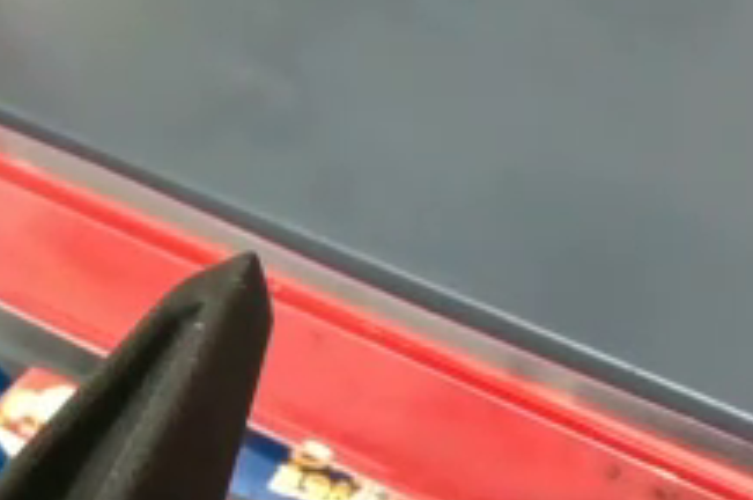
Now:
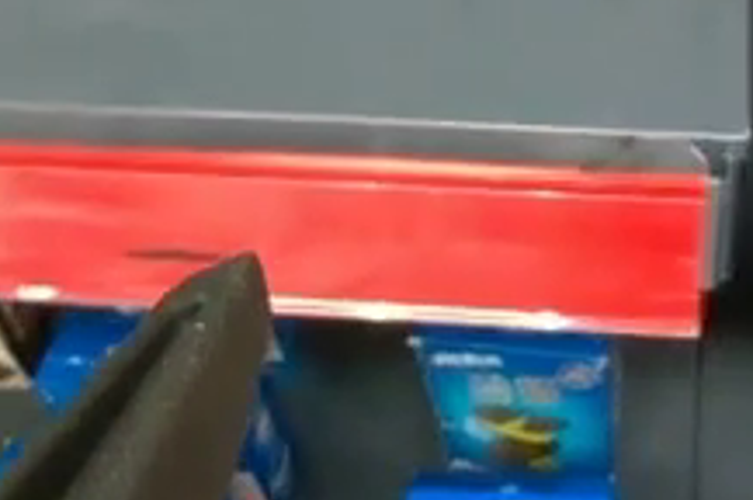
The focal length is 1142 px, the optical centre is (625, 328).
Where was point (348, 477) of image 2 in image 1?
out of view
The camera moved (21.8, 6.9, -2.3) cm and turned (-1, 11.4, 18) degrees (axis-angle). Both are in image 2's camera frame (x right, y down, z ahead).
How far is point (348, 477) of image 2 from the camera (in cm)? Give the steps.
In image 1: out of view, so can't triangulate
Estimated depth ~ 61.9 cm
